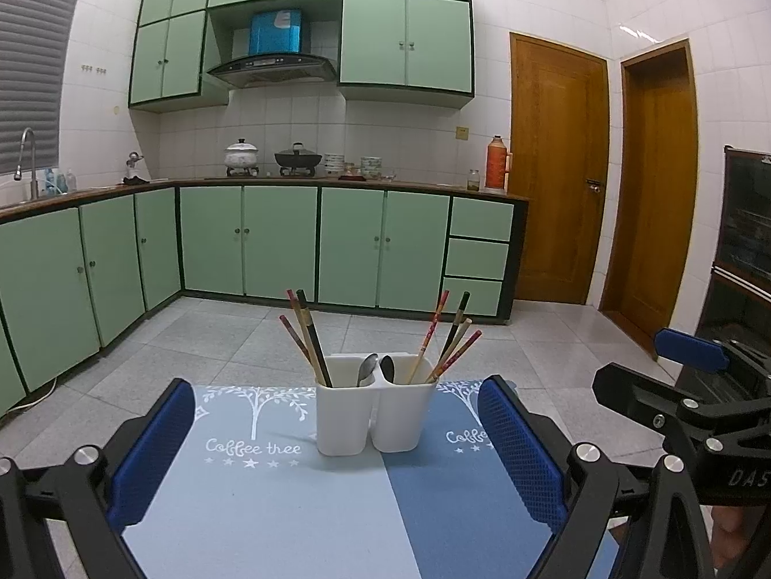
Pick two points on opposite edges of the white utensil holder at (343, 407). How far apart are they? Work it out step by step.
Actual size ≈ 6.8 cm
Opposite edges: (316, 405), (373, 405)
Apparent size = 373 − 316 = 57 px
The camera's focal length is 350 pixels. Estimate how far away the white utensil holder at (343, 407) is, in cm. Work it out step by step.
Depth = focal length × actual size ÷ apparent size = 350 × 6.8 ÷ 57 = 41.8 cm
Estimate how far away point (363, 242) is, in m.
2.005
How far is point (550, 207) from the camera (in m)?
2.261
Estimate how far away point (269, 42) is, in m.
1.929
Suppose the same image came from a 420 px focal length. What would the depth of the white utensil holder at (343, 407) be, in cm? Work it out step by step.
Depth = focal length × actual size ÷ apparent size = 420 × 6.8 ÷ 57 = 50.1 cm
